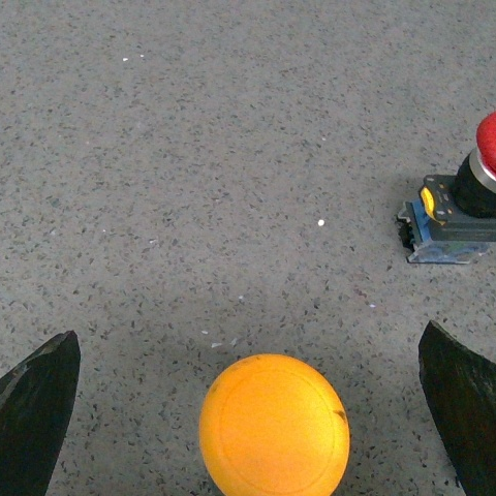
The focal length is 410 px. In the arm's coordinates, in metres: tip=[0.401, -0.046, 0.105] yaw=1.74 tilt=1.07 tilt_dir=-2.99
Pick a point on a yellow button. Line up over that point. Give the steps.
Yellow button: at (276, 424)
Spot straight below the gripper: (236, 350)
Offset right in the image ≈ 0.009 m
Offset up in the image ≈ -0.019 m
Image right, in the arm's axes = (cos(yaw), sin(yaw)) = (cos(1.74), sin(1.74)) = (-0.168, 0.986)
Image up, in the arm's axes = (-sin(yaw), cos(yaw)) = (-0.986, -0.168)
Move = offset right × image right + offset up × image up = 0.009 × (-0.168, 0.986) + (-0.019) × (-0.986, -0.168) = (0.017, 0.012) m
Target = tip + move = (0.401, -0.046) + (0.017, 0.012) = (0.418, -0.034) m
Distance to move = √(0.017² + 0.012²) = 0.021 m
Lined up to begin with (within 0.02 m)? 0.021 ≥ 0.02, so no
